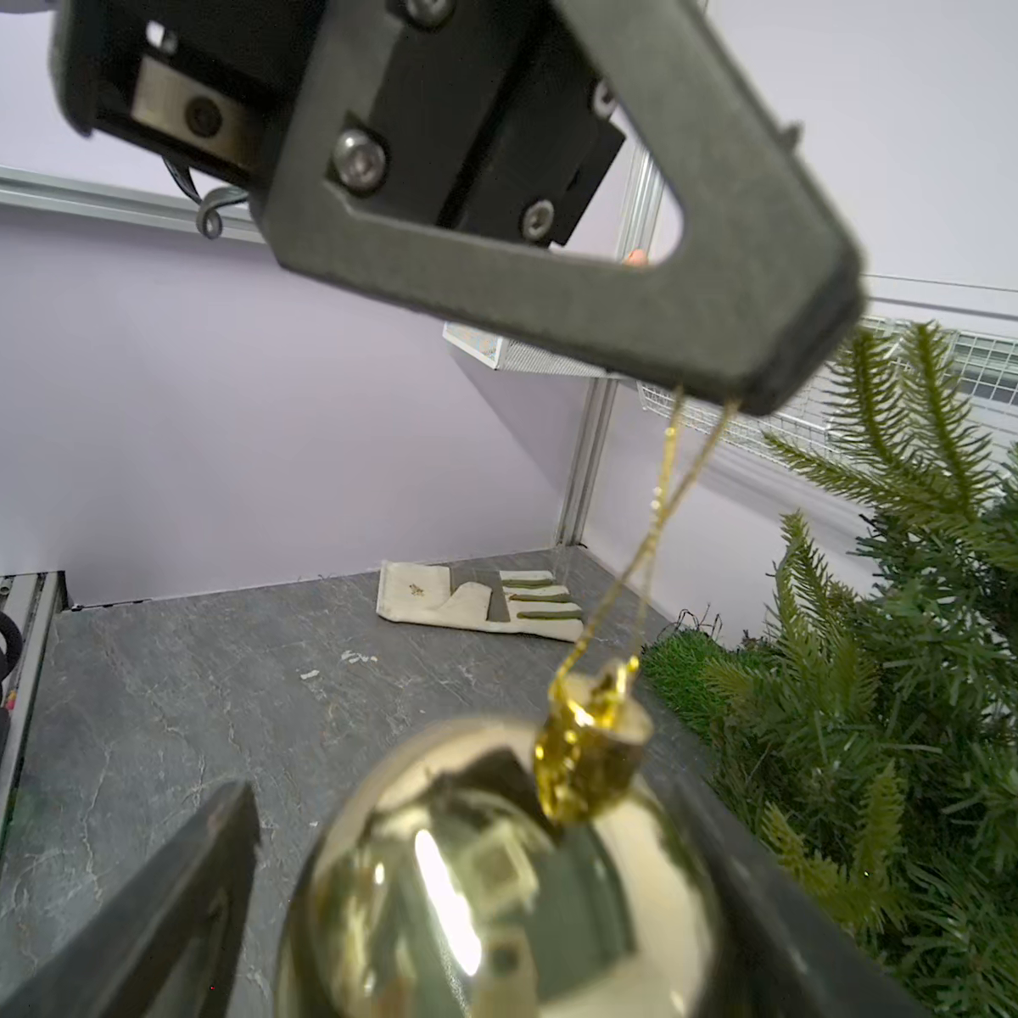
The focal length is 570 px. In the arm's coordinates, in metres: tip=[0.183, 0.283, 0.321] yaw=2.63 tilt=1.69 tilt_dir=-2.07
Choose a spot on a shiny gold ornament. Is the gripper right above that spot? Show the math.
Shiny gold ornament: at (501, 863)
Where the gripper would land: (460, 820)
Offset right in the image ≈ 0.003 m
Offset up in the image ≈ -0.022 m
Image right, in the arm's axes = (cos(yaw), sin(yaw)) = (cos(2.63), sin(2.63)) = (-0.872, 0.490)
Image up, in the arm's axes = (-sin(yaw), cos(yaw)) = (-0.490, -0.872)
Move = offset right × image right + offset up × image up = 0.003 × (-0.872, 0.490) + (-0.022) × (-0.490, -0.872) = (0.008, 0.021) m
Goal = tip + move = (0.183, 0.283) + (0.008, 0.021) = (0.191, 0.304) m
Length of the move = √(0.008² + 0.021²) = 0.022 m
Lined up (within 0.02 m)? 0.022 ≥ 0.02, so no
